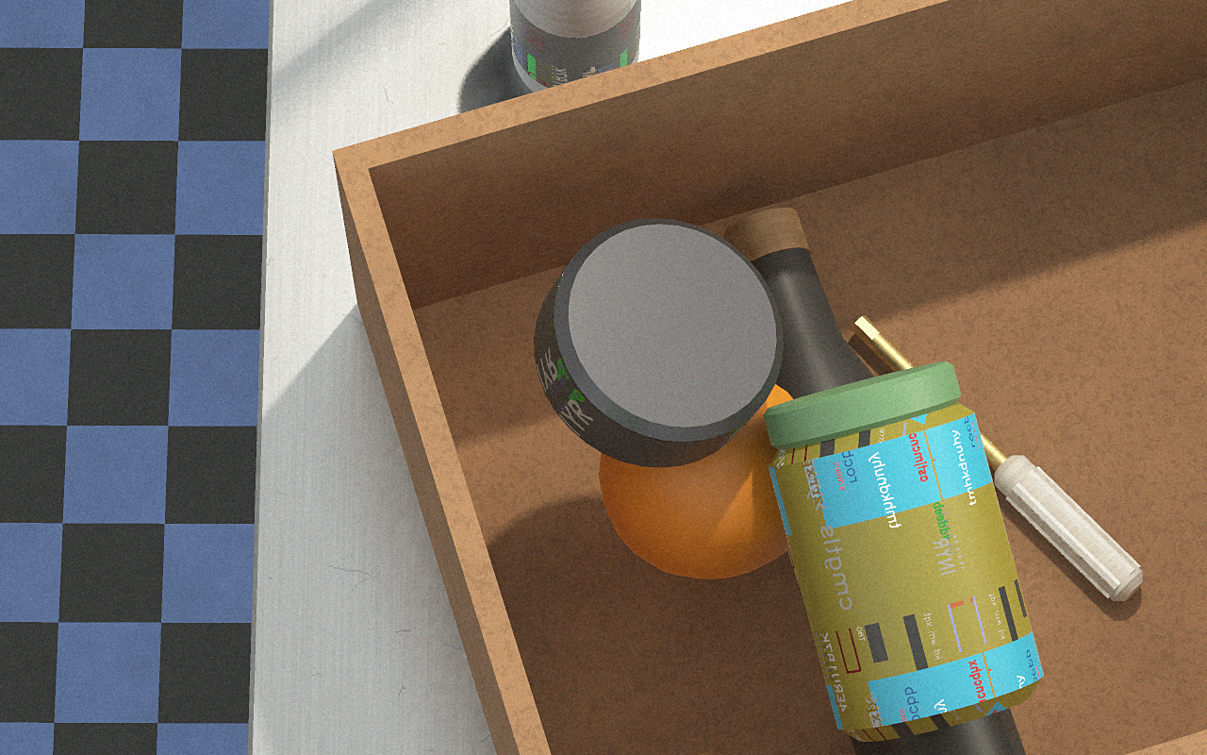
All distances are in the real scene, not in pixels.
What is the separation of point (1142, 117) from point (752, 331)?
259mm

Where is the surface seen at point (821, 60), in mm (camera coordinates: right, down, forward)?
(79, -115, 1574)

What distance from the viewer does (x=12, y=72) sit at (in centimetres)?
252.0

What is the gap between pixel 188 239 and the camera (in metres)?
2.490

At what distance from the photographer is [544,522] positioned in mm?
1670

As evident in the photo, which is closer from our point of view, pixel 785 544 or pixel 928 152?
pixel 785 544

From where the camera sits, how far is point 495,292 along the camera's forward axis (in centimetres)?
169.8

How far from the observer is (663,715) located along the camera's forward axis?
1647mm

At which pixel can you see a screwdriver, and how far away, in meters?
(1038,498), 1.656 meters

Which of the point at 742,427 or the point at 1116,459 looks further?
the point at 1116,459

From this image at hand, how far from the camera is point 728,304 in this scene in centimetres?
153.8

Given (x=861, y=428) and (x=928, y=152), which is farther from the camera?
(x=928, y=152)

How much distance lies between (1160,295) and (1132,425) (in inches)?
2.15

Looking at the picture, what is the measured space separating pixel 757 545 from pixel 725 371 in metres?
0.077

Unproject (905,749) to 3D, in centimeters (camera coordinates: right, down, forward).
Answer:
(11.1, 13.6, 158.6)

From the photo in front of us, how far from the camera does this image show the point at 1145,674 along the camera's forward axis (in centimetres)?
165.2

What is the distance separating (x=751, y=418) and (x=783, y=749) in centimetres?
15.0

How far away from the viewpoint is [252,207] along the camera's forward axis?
2496mm
